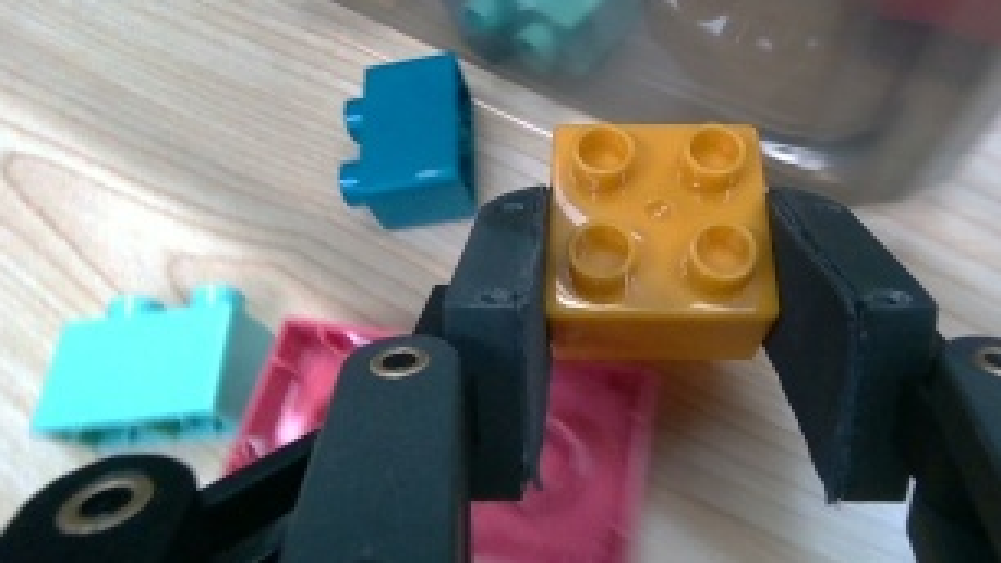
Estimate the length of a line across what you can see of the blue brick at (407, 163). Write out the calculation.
Real span ≈ 3.3 cm
Edges: (407, 63), (407, 224)
Span in pixels = 224 - 63 = 161 px
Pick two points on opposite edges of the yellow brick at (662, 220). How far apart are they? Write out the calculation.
Real span ≈ 3.0 cm
Edges: (662, 126), (662, 358)
Span in pixels = 358 - 126 = 232 px
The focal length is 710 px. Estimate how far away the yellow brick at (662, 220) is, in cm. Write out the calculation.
Distance from the camera = focal length · real span / span in pixels = 710 · 3.0 / 232 = 9.2 cm
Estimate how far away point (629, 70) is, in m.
0.16
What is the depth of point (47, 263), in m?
0.15
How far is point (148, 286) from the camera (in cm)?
14.4
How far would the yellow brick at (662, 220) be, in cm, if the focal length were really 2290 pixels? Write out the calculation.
Distance from the camera = focal length · real span / span in pixels = 2290 · 3.0 / 232 = 29.6 cm
